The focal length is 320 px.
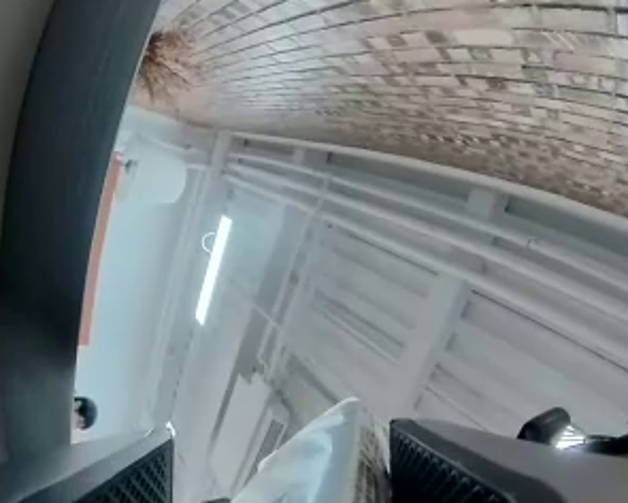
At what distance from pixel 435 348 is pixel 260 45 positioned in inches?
72.92

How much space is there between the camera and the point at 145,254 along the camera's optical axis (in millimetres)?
3842

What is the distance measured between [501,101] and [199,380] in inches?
162.93

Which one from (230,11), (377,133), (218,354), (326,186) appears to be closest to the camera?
(230,11)

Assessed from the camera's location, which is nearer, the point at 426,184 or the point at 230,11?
the point at 230,11

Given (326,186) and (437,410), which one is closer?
(437,410)

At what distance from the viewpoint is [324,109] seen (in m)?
1.404

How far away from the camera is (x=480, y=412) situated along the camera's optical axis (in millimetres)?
1759

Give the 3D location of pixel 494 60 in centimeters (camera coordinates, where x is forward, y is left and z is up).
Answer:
(56.5, -37.4, 38.1)

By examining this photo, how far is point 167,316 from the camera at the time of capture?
3860 mm

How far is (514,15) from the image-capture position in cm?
41.5

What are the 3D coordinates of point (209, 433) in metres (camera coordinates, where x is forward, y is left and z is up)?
(3.425, 1.213, -2.220)

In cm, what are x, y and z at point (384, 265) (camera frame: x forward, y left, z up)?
(237.1, -52.0, -10.2)

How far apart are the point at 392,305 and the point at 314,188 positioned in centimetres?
104.6

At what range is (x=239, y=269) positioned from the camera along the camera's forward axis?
11.428 feet

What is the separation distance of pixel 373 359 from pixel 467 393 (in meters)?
0.707

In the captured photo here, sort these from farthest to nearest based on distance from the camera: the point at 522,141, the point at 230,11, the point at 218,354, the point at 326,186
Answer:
1. the point at 218,354
2. the point at 326,186
3. the point at 522,141
4. the point at 230,11

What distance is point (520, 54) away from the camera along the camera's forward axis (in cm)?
50.6

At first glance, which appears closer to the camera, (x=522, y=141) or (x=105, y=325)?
(x=522, y=141)

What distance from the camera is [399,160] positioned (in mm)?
1853

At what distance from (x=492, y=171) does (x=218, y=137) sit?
3.017 metres

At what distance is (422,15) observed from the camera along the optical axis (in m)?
0.516

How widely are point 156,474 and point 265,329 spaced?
3066 mm
